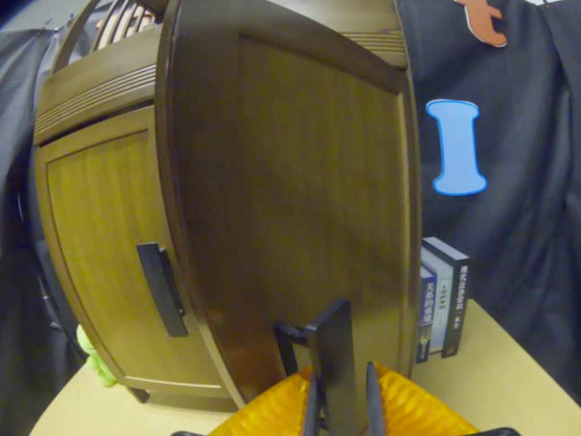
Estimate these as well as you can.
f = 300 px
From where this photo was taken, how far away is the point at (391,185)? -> About 0.240 m
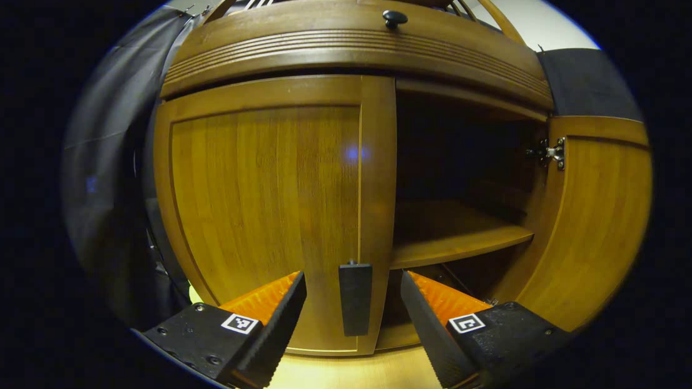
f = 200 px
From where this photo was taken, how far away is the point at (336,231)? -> About 0.192 m
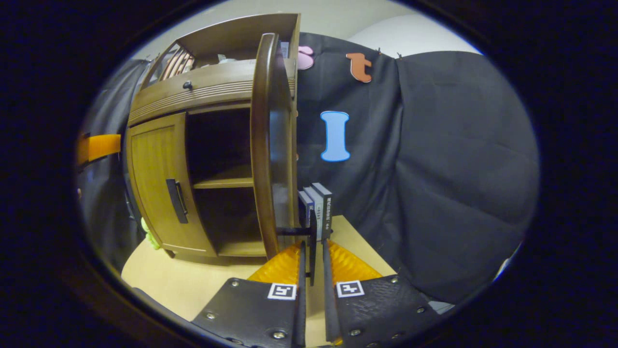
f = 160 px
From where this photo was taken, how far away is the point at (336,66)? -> About 0.579 m
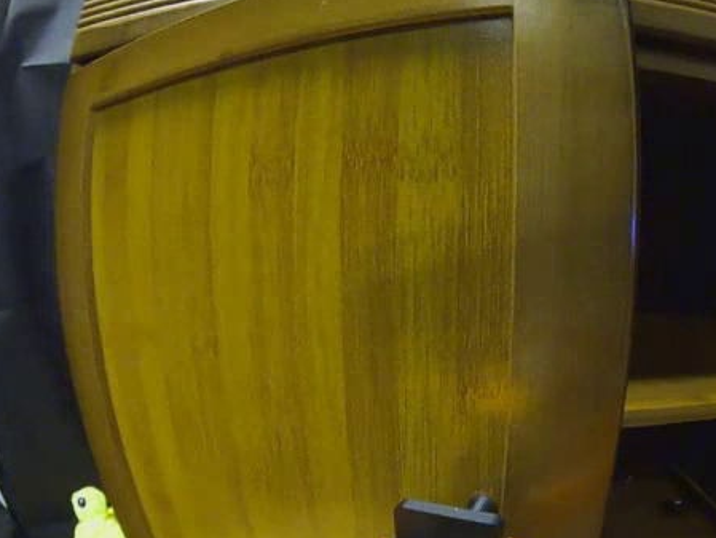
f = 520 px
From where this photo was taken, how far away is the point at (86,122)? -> About 0.225 m
